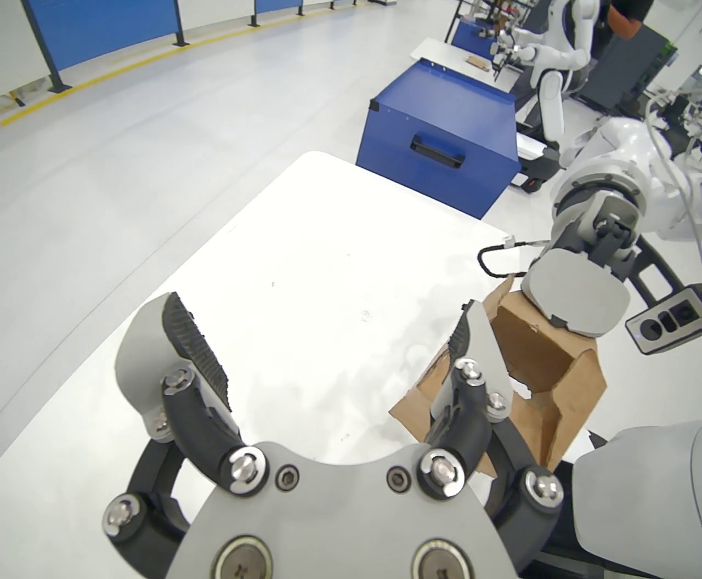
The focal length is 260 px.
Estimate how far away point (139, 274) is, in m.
1.154
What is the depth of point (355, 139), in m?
2.126
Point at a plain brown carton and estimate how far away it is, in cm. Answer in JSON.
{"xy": [556, 362], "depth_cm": 16.1}
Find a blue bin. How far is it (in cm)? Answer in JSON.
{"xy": [440, 131], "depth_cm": 62.6}
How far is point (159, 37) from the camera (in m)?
2.510
